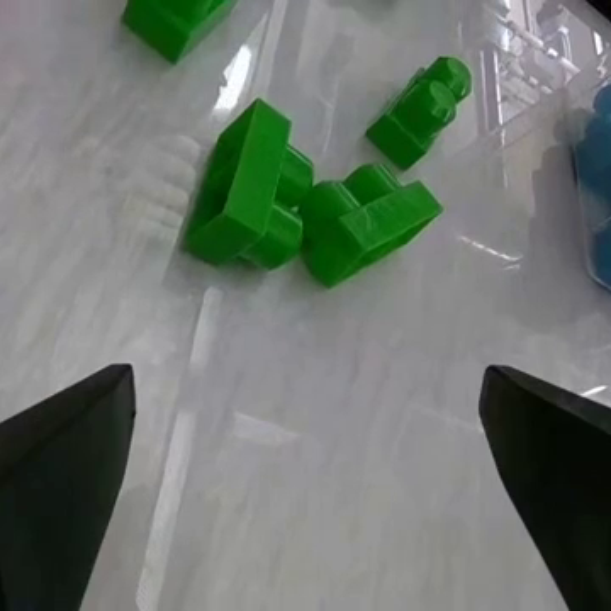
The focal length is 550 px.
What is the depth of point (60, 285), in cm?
18.8
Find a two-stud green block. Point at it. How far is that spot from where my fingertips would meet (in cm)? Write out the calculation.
Where the fingertips would meet: pixel (306, 401), depth: about 10.9 cm
Two-stud green block: pixel (421, 111), depth: about 28.5 cm
Forward = object depth - fingertip depth = 28.5 - 10.9 = 17.6 cm
Right of the fingertips: about 7.7 cm
Down from the fingertips: about -12.0 cm
Distance = sqrt(forward^2 + right^2 + down^2) = sqrt(17.6^2 + 7.7^2 + (-12.0)^2) = 22.7 cm
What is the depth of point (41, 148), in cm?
20.5
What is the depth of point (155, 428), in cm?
18.6
